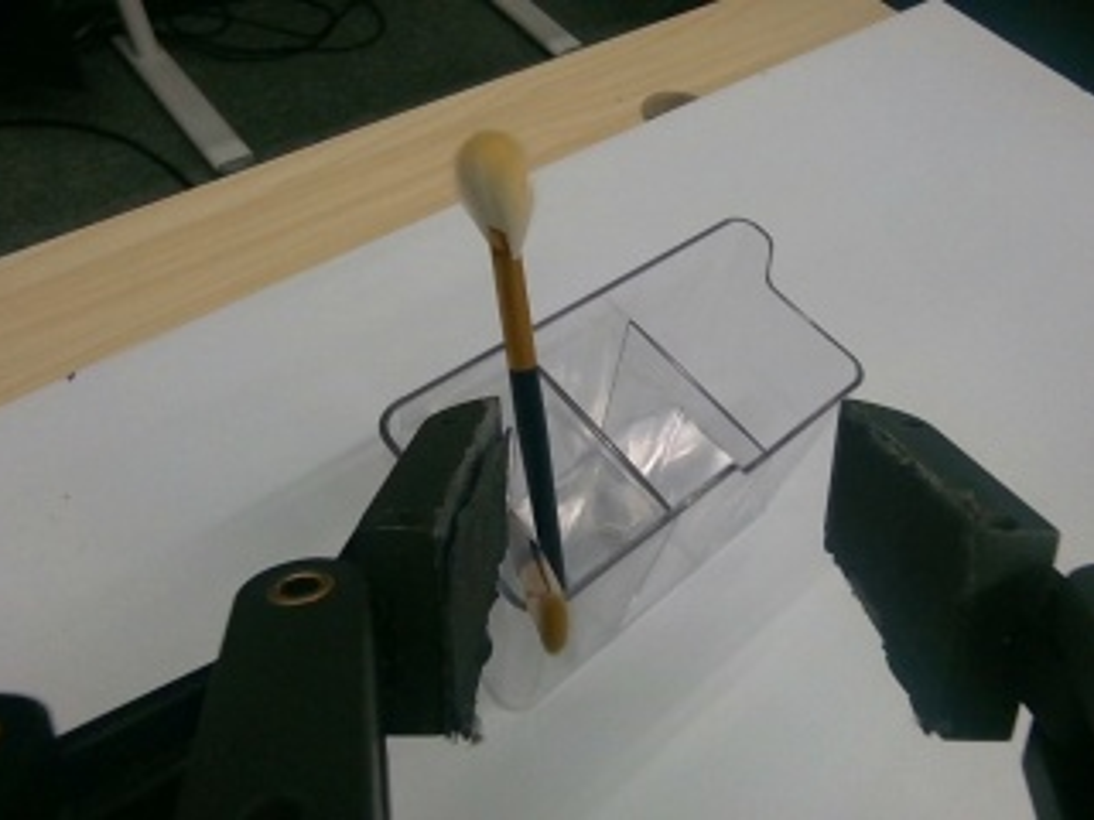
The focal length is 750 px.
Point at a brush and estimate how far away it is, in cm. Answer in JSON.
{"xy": [490, 169], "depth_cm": 15.8}
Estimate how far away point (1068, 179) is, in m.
0.44
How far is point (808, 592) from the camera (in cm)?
27.1
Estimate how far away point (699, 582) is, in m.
0.27
